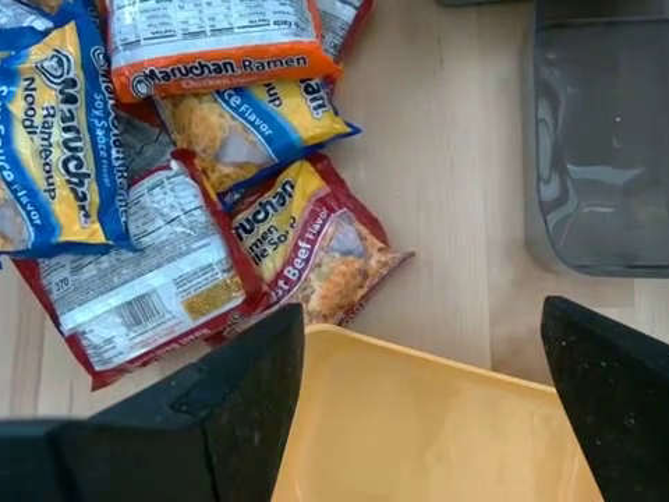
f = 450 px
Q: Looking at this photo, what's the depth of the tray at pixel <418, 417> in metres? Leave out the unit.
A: 0.290
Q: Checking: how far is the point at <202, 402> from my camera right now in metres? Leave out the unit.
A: 0.063
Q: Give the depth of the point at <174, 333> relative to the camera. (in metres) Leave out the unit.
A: 0.272
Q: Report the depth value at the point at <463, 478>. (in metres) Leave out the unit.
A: 0.278
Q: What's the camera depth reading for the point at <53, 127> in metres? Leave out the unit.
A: 0.255
